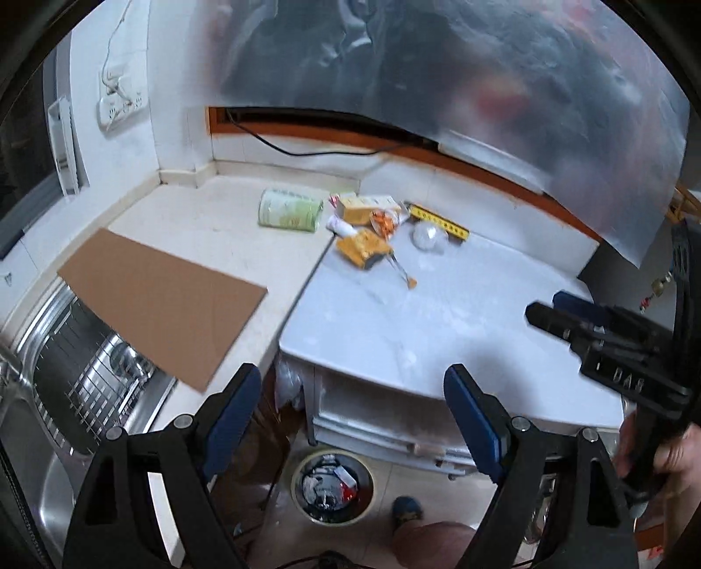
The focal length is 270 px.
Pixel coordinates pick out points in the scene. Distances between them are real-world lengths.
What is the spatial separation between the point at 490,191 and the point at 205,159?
685 mm

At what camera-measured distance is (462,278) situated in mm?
445

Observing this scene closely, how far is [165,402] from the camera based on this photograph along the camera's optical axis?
9.51 inches

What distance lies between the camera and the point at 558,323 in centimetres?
13.5

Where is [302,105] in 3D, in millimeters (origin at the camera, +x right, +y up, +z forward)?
(-83, 337, 386)

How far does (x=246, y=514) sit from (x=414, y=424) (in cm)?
45.1

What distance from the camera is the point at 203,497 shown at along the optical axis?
1.69 inches

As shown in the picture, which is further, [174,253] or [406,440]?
[406,440]

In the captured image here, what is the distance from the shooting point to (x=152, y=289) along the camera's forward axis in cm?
33.8

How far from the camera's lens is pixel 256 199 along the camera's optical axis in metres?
0.54

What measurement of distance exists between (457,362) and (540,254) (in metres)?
0.41

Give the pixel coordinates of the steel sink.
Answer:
(88, 385)

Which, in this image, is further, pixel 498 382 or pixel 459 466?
pixel 459 466

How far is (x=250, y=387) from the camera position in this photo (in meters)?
0.10

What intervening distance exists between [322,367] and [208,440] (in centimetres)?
25.8

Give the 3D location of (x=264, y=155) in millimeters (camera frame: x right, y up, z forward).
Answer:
(-202, 336, 560)

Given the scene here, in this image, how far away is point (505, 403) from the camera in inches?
11.60

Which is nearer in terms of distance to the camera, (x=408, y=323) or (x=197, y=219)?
(x=408, y=323)
